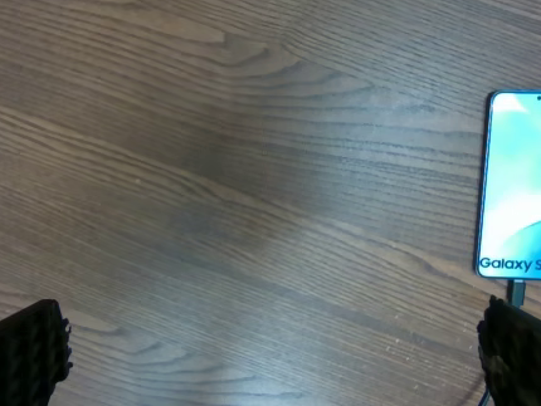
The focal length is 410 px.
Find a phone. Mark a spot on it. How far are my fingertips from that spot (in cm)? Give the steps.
Where the fingertips would meet: pixel (258, 325), depth ≈ 9.5 cm
Phone: pixel (536, 118), depth ≈ 32.8 cm
Forward = object depth - fingertip depth = 32.8 - 9.5 = 23.3 cm
Right of the fingertips ≈ 22.3 cm
Down from the fingertips ≈ -8.4 cm
Straight-line distance = √(forward² + right² + down²) = √(23.3² + 22.3² + (-8.4)²) = 33.3 cm
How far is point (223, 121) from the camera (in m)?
0.353
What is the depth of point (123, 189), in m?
0.366
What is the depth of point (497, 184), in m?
0.338
